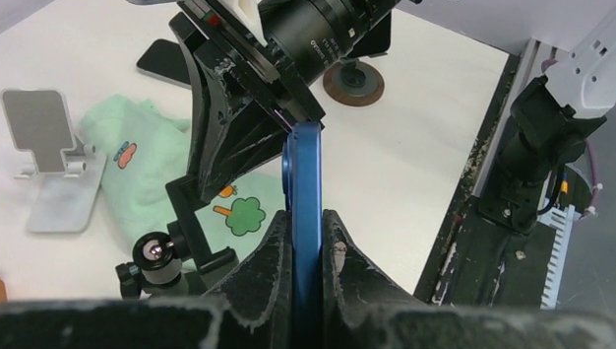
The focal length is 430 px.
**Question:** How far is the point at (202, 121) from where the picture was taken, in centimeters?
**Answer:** 26.4

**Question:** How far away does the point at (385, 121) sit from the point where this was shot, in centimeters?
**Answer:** 61.2

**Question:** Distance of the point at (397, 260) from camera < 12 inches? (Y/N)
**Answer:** N

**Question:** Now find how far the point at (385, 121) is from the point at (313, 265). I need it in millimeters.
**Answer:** 533

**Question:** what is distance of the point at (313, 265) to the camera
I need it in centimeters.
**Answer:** 10.0

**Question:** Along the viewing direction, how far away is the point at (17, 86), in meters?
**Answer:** 0.590

